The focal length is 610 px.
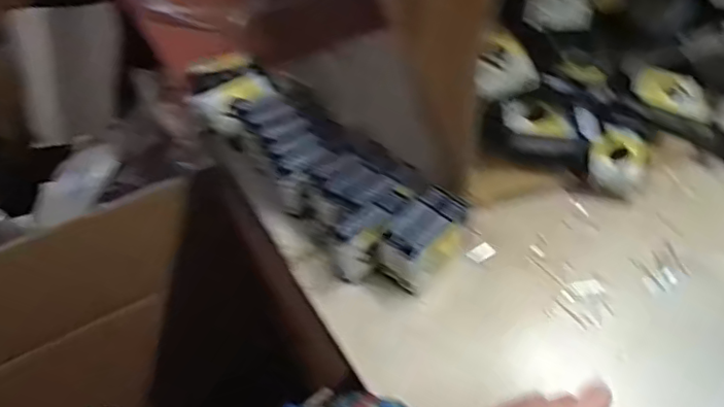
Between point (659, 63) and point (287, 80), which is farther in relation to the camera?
point (287, 80)

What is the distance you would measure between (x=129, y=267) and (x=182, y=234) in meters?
0.07

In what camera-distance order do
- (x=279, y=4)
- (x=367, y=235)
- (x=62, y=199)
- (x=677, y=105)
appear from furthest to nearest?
(x=62, y=199)
(x=279, y=4)
(x=677, y=105)
(x=367, y=235)

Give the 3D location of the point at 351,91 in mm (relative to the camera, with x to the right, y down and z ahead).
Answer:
(-6, -113, 636)

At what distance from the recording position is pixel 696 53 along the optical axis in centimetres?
54.4

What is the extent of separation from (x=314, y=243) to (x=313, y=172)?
66 millimetres

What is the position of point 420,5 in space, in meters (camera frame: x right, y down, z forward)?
(0.057, -0.180, 0.564)

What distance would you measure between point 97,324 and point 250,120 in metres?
0.37

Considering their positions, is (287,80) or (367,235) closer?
(367,235)

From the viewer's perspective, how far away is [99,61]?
4.102 feet

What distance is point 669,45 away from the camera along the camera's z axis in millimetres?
534

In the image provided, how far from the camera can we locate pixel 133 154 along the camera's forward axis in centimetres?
100.8

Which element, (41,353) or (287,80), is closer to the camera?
(287,80)

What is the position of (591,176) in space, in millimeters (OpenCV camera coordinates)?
(220, -26, 553)

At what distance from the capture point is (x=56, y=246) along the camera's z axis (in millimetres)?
720

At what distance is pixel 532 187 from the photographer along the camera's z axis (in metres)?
0.57

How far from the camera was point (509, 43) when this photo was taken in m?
0.48

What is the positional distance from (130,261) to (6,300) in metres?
0.12

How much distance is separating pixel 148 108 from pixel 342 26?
0.36 m

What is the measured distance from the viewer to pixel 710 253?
1.686ft

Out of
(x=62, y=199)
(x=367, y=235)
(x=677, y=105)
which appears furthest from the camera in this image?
(x=62, y=199)

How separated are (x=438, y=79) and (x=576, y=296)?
223 millimetres

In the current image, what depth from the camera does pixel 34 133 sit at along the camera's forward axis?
1.25 metres
